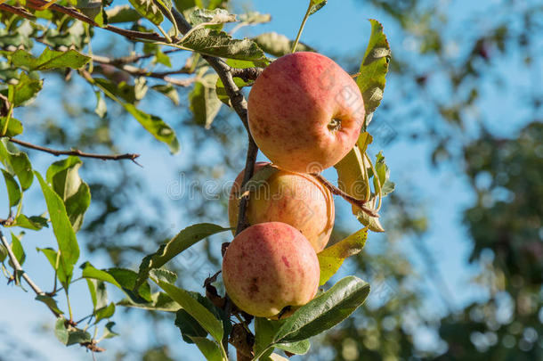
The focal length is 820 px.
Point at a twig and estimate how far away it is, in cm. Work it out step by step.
Position in the image: (76, 152)
Opposite edges: (10, 141), (138, 164)
Apparent size = sqrt((138 - 10)^2 + (164 - 141)^2) = 130 px
Real size ≈ 8.9 cm
Depth = focal length * real size / apparent size = 820 * 8.9 / 130 = 56.1 cm
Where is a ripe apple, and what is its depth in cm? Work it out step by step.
Position in the image: (305, 112)
Opposite edges: (295, 53), (314, 171)
Apparent size = sqrt((314 - 295)^2 + (171 - 53)^2) = 120 px
Real size ≈ 6.7 cm
Depth = focal length * real size / apparent size = 820 * 6.7 / 120 = 45.8 cm
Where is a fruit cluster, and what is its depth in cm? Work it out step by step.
Position in the image: (290, 195)
Opposite edges: (262, 315), (317, 54)
Apparent size = sqrt((317 - 262)^2 + (315 - 54)^2) = 267 px
Real size ≈ 14.8 cm
Depth = focal length * real size / apparent size = 820 * 14.8 / 267 = 45.5 cm
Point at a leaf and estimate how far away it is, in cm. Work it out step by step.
Position in the image: (60, 229)
Opposite edges: (37, 172), (67, 289)
Apparent size = sqrt((67 - 37)^2 + (289 - 172)^2) = 121 px
Real size ≈ 7.7 cm
Depth = focal length * real size / apparent size = 820 * 7.7 / 121 = 52.2 cm
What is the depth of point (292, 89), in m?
0.45
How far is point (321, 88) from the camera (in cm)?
46.0
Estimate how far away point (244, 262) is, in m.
0.45
